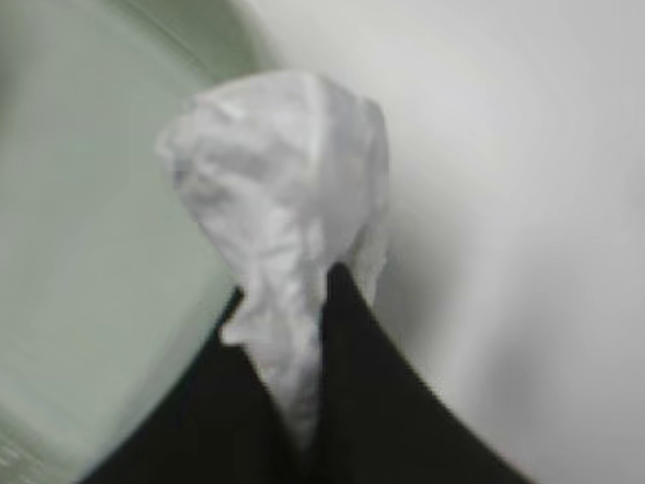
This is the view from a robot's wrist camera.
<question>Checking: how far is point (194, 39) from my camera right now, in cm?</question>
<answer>28.8 centimeters</answer>
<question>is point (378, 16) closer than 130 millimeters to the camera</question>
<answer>no</answer>
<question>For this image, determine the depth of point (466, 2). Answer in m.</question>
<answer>0.272 meters</answer>
